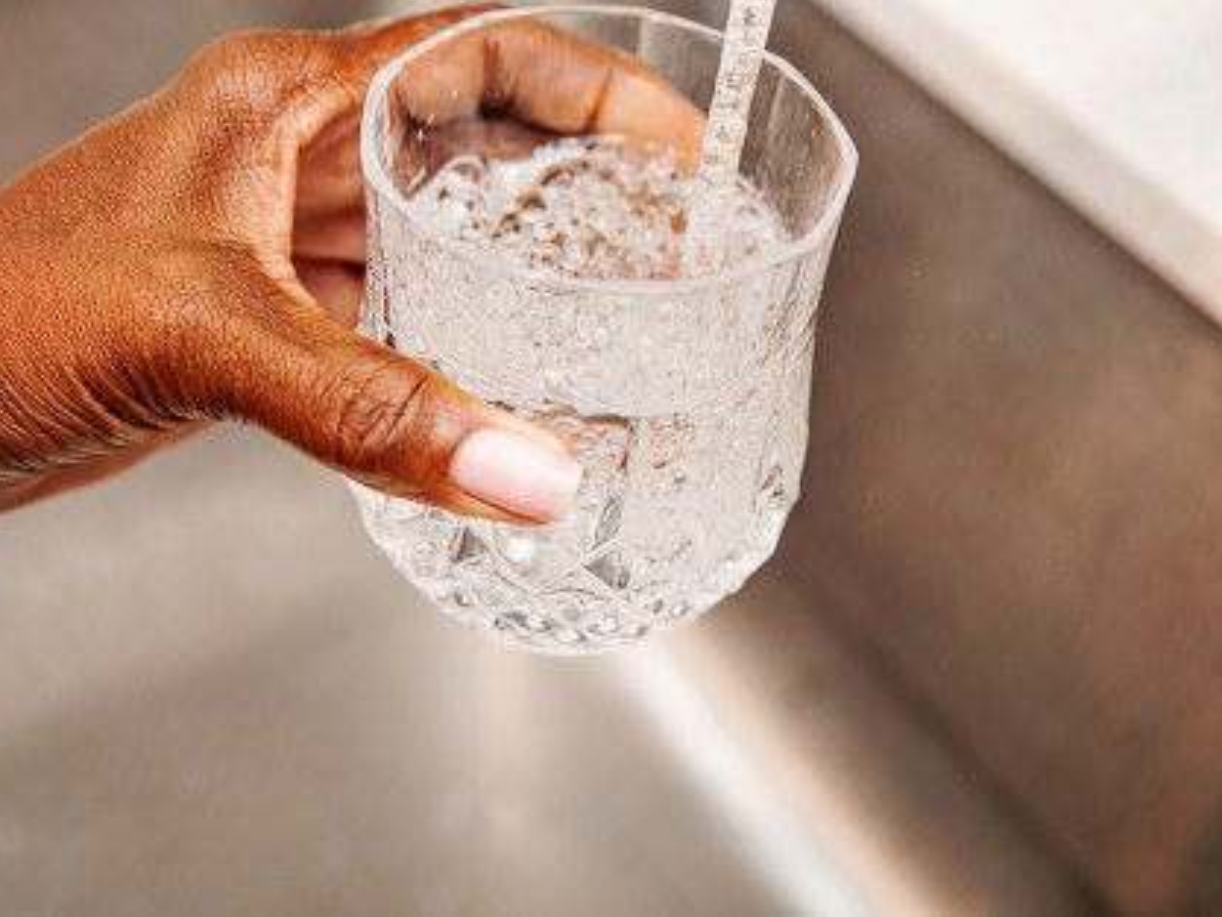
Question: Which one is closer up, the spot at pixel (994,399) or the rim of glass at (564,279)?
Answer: rim of glass at (564,279)

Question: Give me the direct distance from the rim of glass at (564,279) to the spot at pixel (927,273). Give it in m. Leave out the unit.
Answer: 0.216

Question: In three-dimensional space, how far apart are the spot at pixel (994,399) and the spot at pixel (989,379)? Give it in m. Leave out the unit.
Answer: 0.005

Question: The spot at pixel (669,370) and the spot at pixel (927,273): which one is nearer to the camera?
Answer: spot at pixel (669,370)

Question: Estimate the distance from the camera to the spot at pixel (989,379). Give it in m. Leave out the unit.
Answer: 0.662

